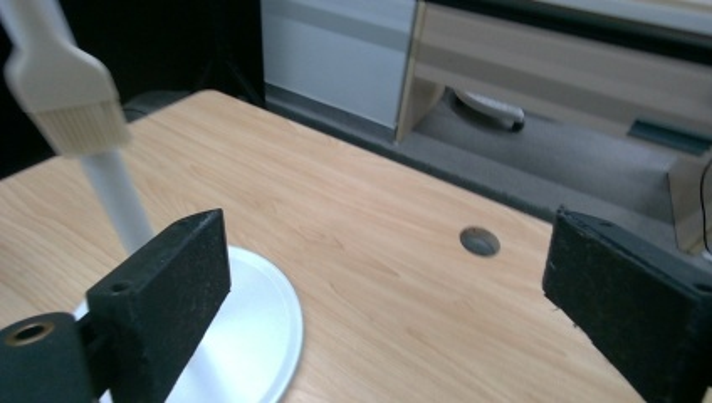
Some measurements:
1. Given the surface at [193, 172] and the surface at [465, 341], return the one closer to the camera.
the surface at [465, 341]
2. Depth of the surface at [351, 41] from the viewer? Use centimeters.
152.9 centimeters
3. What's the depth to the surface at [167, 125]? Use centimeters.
58.7 centimeters
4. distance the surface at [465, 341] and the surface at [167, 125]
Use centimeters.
54.0 centimeters
